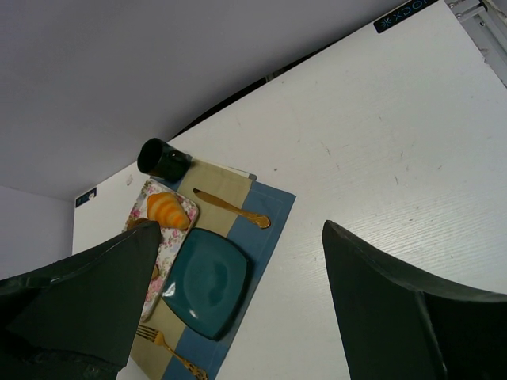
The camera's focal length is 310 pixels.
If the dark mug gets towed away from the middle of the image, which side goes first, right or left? left
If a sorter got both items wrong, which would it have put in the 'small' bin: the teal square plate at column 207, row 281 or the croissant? the teal square plate
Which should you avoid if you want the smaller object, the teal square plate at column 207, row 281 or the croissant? the teal square plate
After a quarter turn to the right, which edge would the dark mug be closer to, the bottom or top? top
